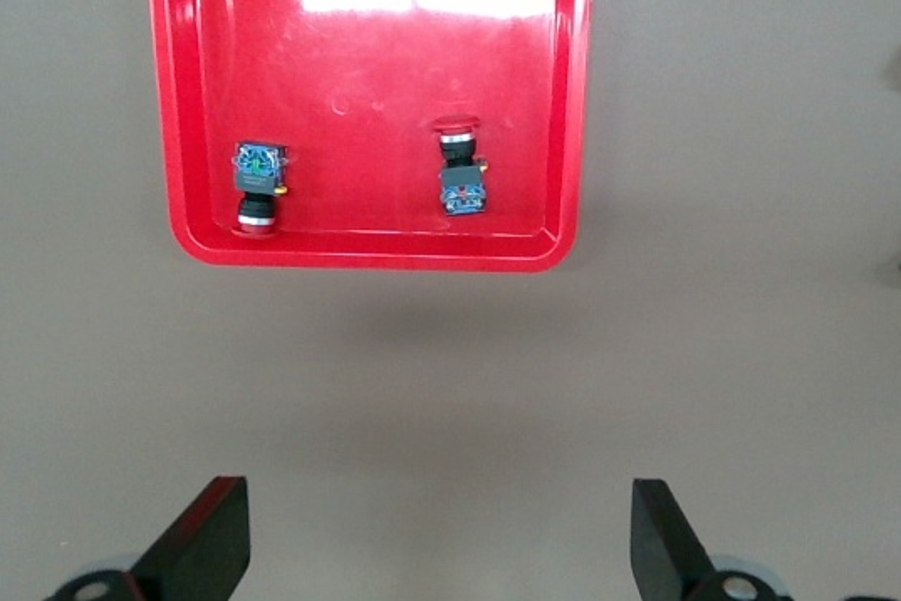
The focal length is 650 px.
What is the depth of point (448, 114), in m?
0.539
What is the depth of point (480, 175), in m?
0.525
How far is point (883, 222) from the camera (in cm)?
57.1
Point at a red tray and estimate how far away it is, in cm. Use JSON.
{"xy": [322, 39], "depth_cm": 52.1}
